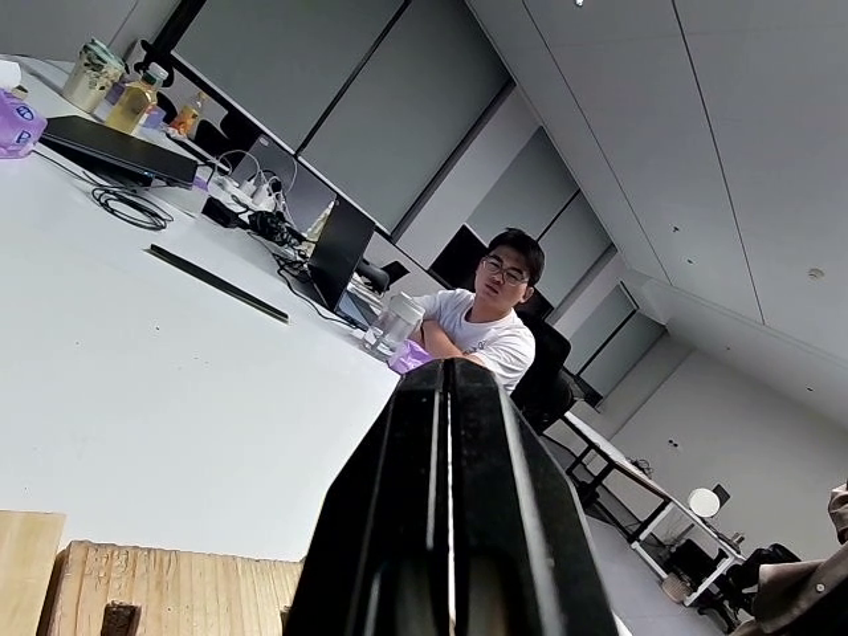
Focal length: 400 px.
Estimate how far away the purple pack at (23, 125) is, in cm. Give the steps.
Actual size ≈ 6.7 cm
Opposite edges: (23, 101), (23, 155)
Size in pixels = 155 - 101 = 54 px
Depth = focal length * actual size / size in pixels = 400 * 6.7 / 54 = 49.6 cm
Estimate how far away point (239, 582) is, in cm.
22.9
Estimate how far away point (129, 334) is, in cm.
38.5
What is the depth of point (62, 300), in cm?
36.1
